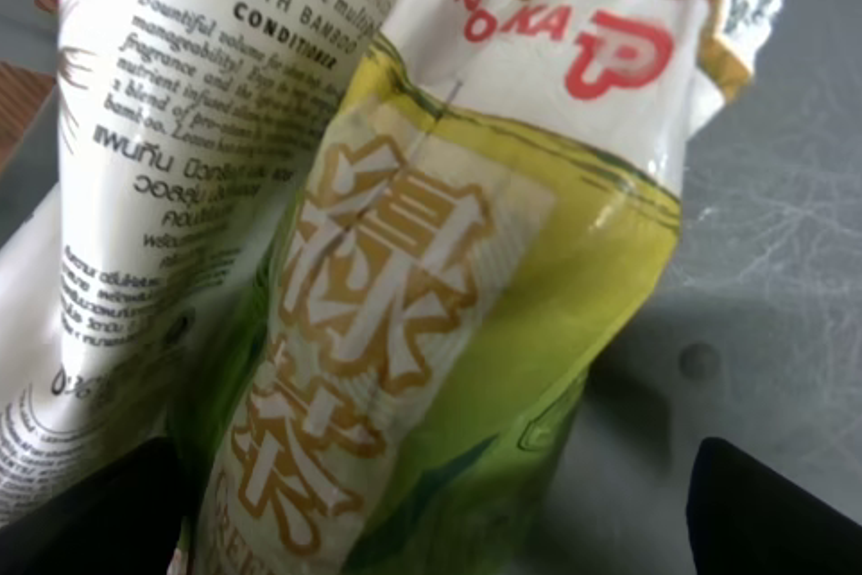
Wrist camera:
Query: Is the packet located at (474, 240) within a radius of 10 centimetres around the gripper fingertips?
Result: Yep.
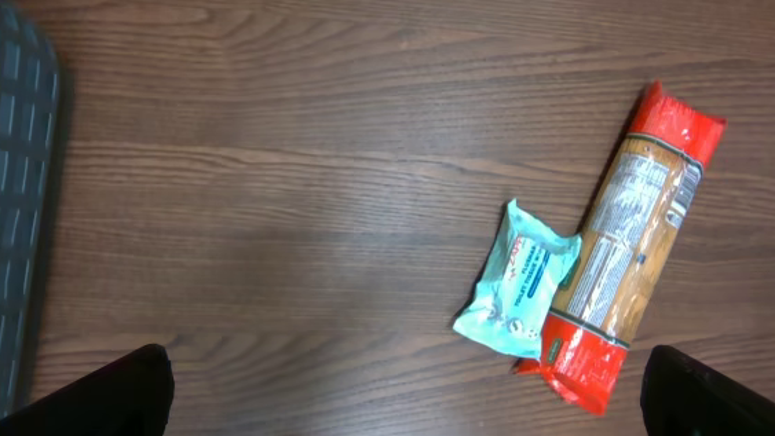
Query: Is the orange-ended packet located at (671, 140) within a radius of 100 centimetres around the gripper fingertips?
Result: Yep.
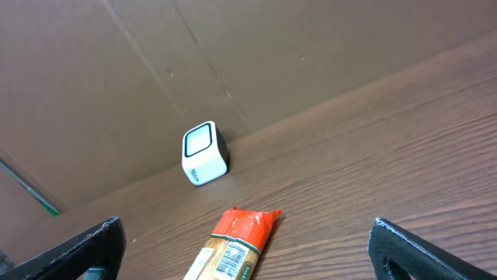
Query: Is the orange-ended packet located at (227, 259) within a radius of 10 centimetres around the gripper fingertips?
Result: Nope.
